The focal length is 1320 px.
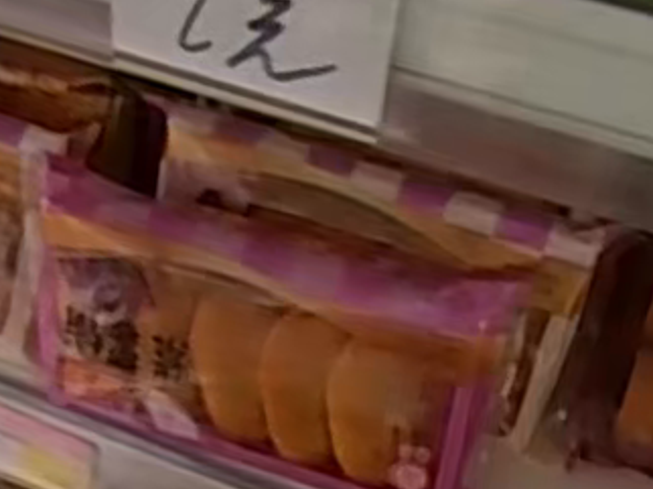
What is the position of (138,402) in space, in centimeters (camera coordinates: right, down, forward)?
(-7.8, 6.5, 54.4)

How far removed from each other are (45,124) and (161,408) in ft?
0.414

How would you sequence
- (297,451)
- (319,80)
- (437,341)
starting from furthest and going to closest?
(297,451), (437,341), (319,80)

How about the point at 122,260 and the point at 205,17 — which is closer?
the point at 205,17

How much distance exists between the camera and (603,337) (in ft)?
1.711

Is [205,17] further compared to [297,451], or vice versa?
[297,451]

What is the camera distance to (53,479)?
1.868 feet

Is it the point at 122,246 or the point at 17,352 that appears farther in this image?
the point at 17,352

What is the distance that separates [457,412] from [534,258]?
65mm

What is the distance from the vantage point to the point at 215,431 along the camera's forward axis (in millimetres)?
530

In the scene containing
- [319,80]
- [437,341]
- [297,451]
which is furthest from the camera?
[297,451]

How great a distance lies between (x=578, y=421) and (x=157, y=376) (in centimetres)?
16.9

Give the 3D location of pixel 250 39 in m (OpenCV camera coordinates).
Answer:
(-0.017, -0.046, 0.305)

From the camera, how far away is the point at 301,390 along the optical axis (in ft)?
1.665

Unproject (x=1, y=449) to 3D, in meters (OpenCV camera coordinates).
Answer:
(-0.144, 0.091, 0.580)

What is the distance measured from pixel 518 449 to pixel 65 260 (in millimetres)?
194

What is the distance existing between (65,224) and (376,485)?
0.514 feet

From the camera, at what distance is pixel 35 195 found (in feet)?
1.696

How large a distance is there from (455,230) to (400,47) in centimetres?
22.0

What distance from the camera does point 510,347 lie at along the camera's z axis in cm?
48.7

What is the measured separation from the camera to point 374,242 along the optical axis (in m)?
0.517

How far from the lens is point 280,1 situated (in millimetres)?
299

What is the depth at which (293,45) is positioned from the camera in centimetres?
30.2
